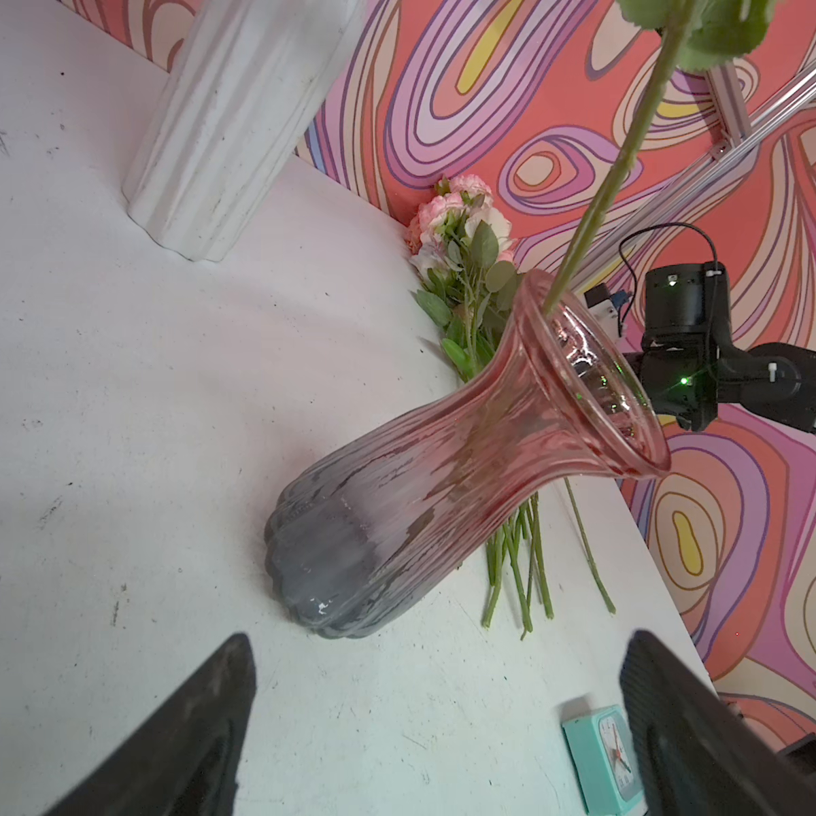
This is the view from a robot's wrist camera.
Lining up the fingers on the teal clock at 596,732 means moving them 5.1 inches to the right and 11.9 inches down.
Lining up the fingers on the white vase at 265,52 means moving them 3.8 inches to the left and 5.4 inches up.
Depth-wise, along the approach, the teal clock at 596,732 lies in front of the fingers by 6.1 inches.
